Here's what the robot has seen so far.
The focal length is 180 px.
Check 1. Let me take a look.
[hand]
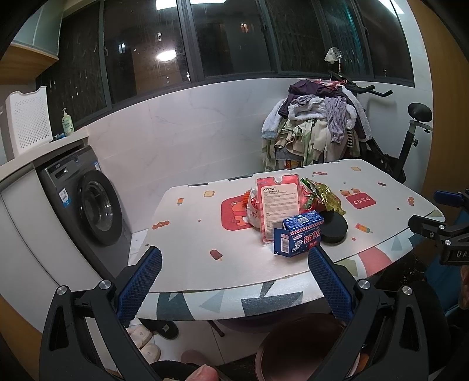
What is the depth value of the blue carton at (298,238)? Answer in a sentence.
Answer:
From the viewpoint of this photo, the blue carton at (298,238) is 13.6 inches away.
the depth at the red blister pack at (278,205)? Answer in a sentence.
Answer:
The camera is separated from the red blister pack at (278,205) by 16.1 inches.
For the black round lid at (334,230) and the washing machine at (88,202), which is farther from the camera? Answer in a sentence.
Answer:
Of the black round lid at (334,230) and the washing machine at (88,202), the camera is farther from the washing machine.
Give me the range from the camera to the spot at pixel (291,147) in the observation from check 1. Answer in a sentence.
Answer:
The distance from the camera to the spot at pixel (291,147) in the observation from check 1 comes out to 42.1 inches.
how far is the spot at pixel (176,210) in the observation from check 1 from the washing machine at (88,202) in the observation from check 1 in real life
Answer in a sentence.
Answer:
The distance separating the washing machine at (88,202) in the observation from check 1 and the spot at pixel (176,210) in the observation from check 1 is roughly 31.6 inches.
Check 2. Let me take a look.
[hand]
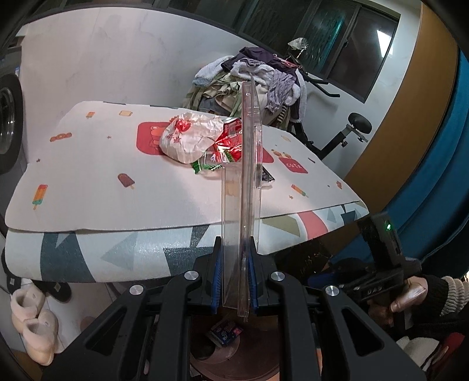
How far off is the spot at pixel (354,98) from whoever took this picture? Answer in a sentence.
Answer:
Along the camera's viewing axis, the spot at pixel (354,98) is 45.1 inches out.
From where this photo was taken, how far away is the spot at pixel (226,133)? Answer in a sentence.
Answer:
From the lens, the spot at pixel (226,133) is about 14.9 inches away.
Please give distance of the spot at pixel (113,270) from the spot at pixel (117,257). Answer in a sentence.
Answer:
The estimated distance from the spot at pixel (117,257) to the spot at pixel (113,270) is 0.7 inches.
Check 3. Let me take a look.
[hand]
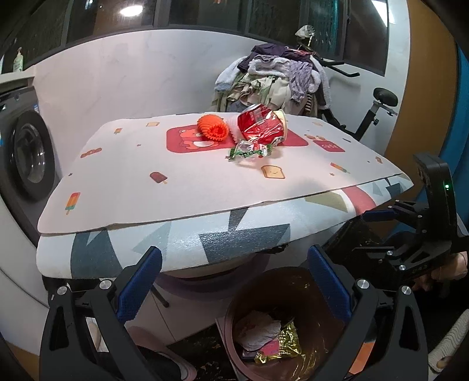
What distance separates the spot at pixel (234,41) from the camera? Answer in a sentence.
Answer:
The distance from the camera to the spot at pixel (234,41) comes out to 39.7 inches.
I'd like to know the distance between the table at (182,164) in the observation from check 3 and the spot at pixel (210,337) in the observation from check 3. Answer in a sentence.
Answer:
The Euclidean distance from the table at (182,164) in the observation from check 3 to the spot at pixel (210,337) in the observation from check 3 measures 21.4 inches.
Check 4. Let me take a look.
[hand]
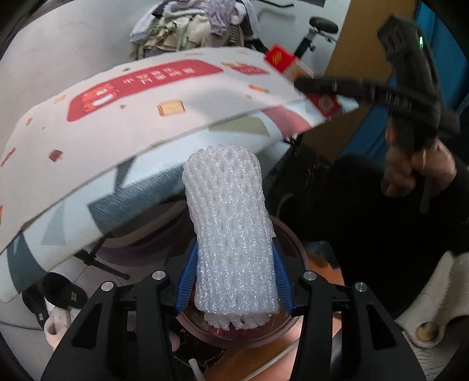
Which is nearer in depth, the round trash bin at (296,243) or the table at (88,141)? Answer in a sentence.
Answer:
Between the table at (88,141) and the round trash bin at (296,243), the nearer to the camera turns out to be the table.
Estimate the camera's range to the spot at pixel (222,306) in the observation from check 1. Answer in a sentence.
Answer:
Looking through the camera, the spot at pixel (222,306) in the observation from check 1 is about 11.8 inches away.
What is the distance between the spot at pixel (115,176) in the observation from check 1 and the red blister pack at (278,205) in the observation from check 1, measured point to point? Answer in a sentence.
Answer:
The direct distance between the spot at pixel (115,176) in the observation from check 1 and the red blister pack at (278,205) in the observation from check 1 works out to 49.5 inches.
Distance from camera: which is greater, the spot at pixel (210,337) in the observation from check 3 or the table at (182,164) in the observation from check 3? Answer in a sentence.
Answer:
Of the spot at pixel (210,337) in the observation from check 3 and the table at (182,164) in the observation from check 3, the camera is farther from the spot at pixel (210,337) in the observation from check 3.
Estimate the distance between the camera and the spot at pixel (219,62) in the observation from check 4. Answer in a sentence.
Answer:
The spot at pixel (219,62) in the observation from check 4 lies at roughly 16.3 inches from the camera.
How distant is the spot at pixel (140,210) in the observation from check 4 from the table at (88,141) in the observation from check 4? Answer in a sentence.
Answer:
The vector from the table at (88,141) in the observation from check 4 to the spot at pixel (140,210) in the observation from check 4 has a length of 5.9 inches.
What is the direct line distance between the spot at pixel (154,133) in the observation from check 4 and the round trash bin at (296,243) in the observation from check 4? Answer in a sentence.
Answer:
The segment joining the spot at pixel (154,133) in the observation from check 4 and the round trash bin at (296,243) in the observation from check 4 has a length of 11.9 inches.
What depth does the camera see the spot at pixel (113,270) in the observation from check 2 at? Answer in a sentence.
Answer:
Along the camera's viewing axis, the spot at pixel (113,270) in the observation from check 2 is 6.5 inches out.
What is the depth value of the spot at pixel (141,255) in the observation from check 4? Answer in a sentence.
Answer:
The distance between the lens and the spot at pixel (141,255) in the observation from check 4 is 18.4 inches.
